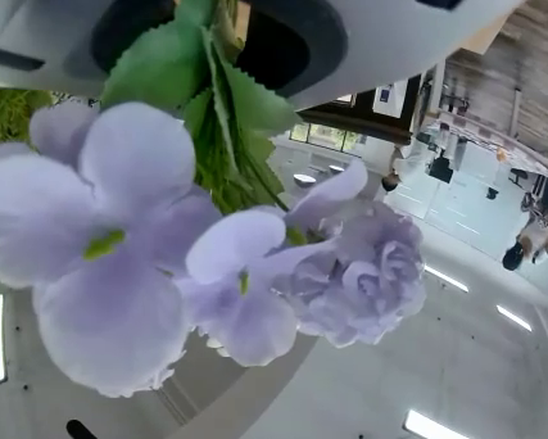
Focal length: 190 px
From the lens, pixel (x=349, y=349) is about 2.54m away.
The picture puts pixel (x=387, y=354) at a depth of 2.51m.
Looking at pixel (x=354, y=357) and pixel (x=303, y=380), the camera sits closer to pixel (x=303, y=380).
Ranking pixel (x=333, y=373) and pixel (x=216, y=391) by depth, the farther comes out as pixel (x=333, y=373).
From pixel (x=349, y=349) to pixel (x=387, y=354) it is 0.63m.
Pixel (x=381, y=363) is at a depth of 2.37m.
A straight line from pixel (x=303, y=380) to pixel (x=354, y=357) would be 0.87m long.
